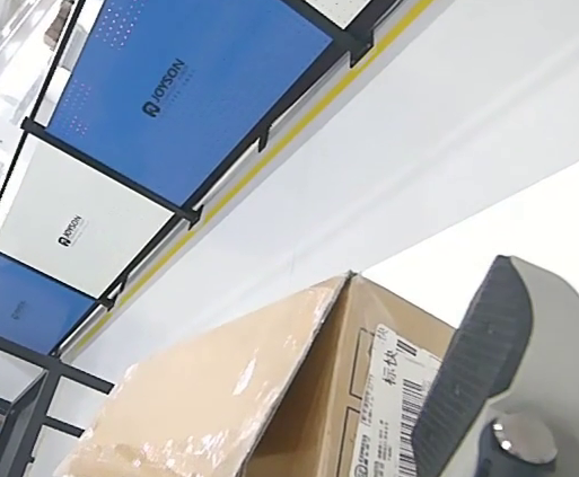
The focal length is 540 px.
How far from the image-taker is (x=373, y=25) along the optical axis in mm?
2383

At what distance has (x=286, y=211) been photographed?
2275 mm

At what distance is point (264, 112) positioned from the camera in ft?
8.77

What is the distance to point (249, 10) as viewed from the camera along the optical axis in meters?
2.30

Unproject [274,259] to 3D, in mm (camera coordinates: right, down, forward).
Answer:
(-84, 125, 2155)

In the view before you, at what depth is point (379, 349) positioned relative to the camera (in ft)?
0.86

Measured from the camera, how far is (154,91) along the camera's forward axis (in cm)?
253.6

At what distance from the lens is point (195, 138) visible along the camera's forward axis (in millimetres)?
2739

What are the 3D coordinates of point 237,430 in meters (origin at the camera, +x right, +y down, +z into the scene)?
(-0.025, 0.088, 0.237)

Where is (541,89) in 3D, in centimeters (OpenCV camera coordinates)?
(61.4, -35.3, 142.9)

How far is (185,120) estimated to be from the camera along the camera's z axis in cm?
265.7

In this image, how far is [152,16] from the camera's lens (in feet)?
7.54

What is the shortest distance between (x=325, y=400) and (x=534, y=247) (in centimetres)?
23.2
